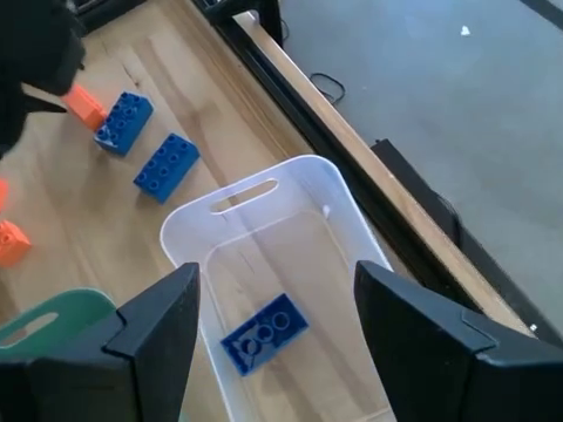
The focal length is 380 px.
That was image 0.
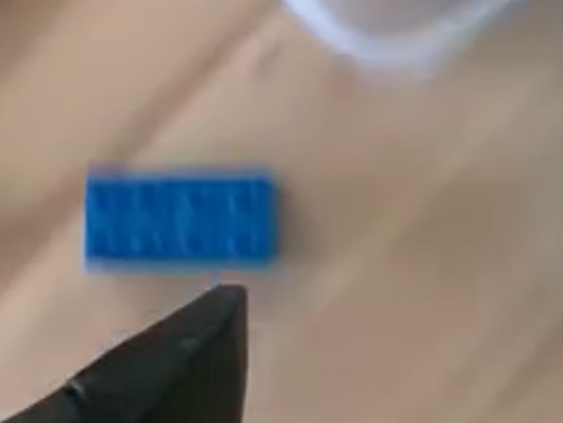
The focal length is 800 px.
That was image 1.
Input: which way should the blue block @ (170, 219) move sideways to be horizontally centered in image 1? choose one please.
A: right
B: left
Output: A
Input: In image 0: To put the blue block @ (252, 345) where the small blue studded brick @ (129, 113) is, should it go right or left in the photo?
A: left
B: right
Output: A
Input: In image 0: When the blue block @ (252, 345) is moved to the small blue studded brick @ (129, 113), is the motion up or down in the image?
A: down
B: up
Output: B
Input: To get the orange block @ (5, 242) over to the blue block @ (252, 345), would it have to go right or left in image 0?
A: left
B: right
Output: B
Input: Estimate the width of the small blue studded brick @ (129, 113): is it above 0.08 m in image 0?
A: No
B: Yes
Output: A
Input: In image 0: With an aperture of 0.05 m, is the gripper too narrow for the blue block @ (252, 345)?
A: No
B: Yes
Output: A
